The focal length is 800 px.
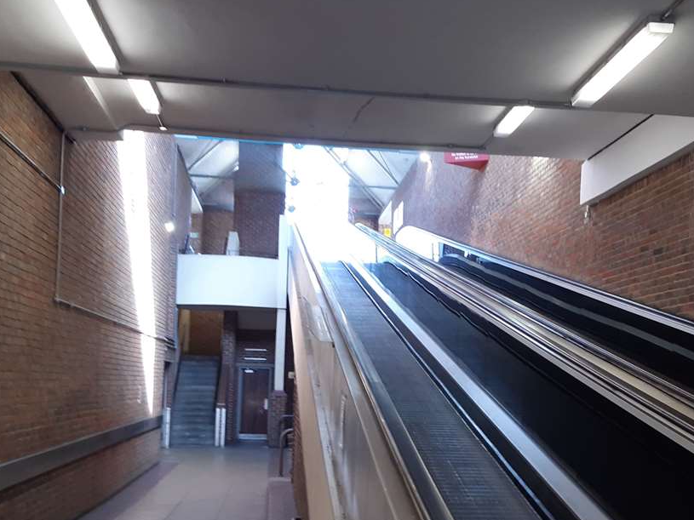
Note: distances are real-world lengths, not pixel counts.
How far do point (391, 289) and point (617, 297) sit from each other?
14.6 feet

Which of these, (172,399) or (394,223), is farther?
(394,223)

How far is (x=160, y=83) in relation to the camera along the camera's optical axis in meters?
7.06

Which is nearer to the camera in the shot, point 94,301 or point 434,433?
point 434,433

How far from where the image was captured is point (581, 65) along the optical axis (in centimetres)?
582

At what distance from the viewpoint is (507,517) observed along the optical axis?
14.1 ft

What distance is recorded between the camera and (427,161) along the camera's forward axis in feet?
71.9

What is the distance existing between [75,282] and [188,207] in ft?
48.9

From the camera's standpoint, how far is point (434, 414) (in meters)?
6.00

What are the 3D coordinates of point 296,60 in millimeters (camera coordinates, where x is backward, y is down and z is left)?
(-5987, -1435, 354)

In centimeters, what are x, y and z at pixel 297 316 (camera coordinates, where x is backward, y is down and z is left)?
(-978, 69, 60)

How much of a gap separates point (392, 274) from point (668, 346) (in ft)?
22.9

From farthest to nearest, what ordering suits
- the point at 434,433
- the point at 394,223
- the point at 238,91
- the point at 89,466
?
the point at 394,223
the point at 89,466
the point at 238,91
the point at 434,433

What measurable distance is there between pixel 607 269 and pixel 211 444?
41.5 ft

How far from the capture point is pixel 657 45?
531 centimetres

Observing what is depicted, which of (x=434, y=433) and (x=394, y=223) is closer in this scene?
(x=434, y=433)

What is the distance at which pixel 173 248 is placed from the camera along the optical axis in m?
17.9

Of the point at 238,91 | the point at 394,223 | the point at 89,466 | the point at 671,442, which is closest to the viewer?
the point at 671,442

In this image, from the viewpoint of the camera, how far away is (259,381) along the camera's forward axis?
20.7 m

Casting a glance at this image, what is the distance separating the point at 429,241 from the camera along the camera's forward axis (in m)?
16.9

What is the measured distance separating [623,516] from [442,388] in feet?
8.84

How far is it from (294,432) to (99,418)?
234 centimetres

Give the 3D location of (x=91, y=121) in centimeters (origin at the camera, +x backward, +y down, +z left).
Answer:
(-801, -131, 244)
